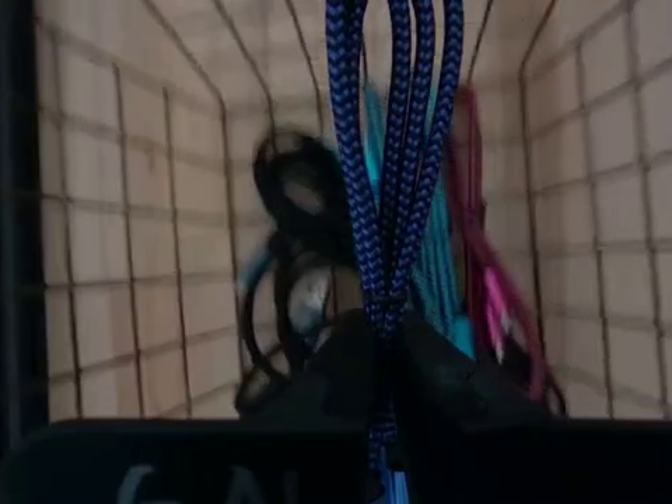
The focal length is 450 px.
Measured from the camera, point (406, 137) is 0.101m away.
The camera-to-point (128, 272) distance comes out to 0.241m.
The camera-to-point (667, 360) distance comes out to 0.209m.
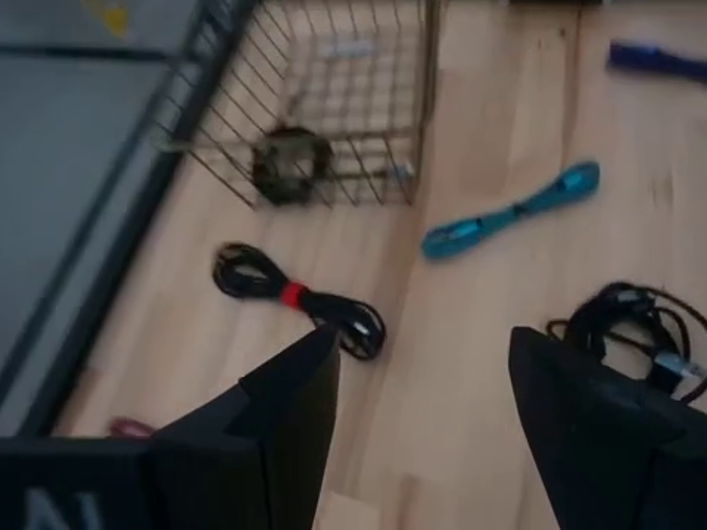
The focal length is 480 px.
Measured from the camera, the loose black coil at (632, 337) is 0.345m away.
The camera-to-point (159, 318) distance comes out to 0.455m.
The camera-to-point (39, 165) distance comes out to 1.985m.
